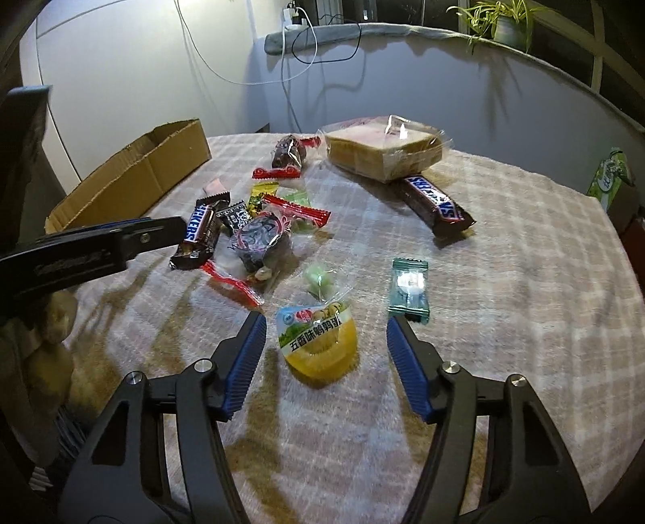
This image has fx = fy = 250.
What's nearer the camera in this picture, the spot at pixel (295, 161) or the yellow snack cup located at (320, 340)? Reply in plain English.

That would be the yellow snack cup located at (320, 340).

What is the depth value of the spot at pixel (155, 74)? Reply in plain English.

That's 32.5 centimeters.

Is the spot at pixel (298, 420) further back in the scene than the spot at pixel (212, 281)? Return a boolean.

False

